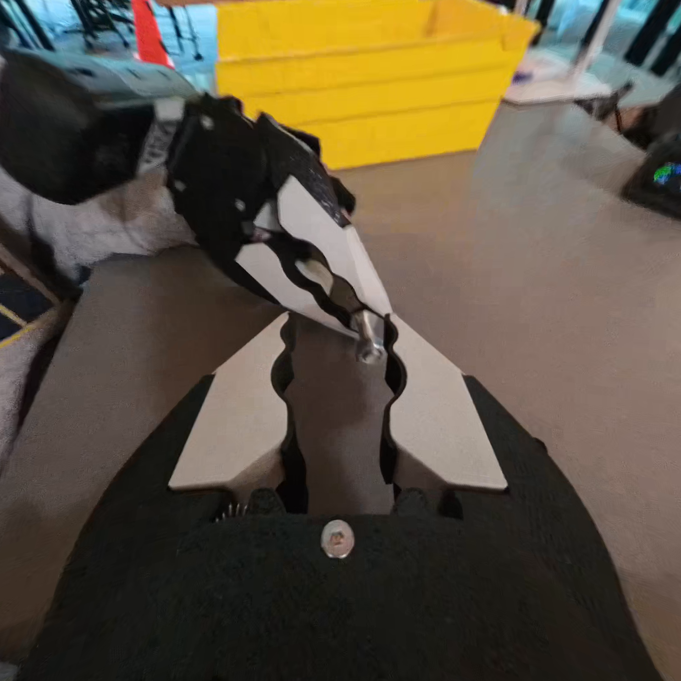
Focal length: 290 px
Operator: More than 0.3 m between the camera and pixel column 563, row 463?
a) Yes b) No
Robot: b)
